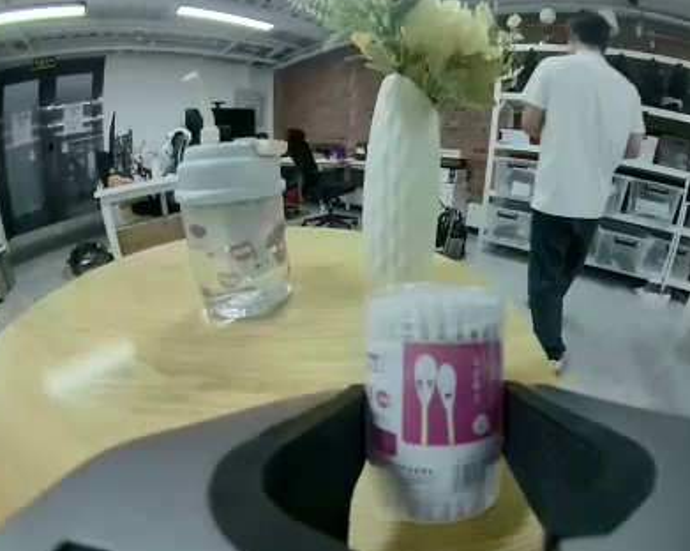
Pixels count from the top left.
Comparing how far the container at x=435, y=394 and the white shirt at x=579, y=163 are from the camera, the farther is the white shirt.
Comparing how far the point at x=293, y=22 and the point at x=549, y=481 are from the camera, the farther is the point at x=293, y=22.
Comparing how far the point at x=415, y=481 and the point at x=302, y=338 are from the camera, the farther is the point at x=302, y=338.
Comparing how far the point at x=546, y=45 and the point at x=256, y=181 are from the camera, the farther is the point at x=546, y=45.
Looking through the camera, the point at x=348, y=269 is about thirty-three centimetres away.
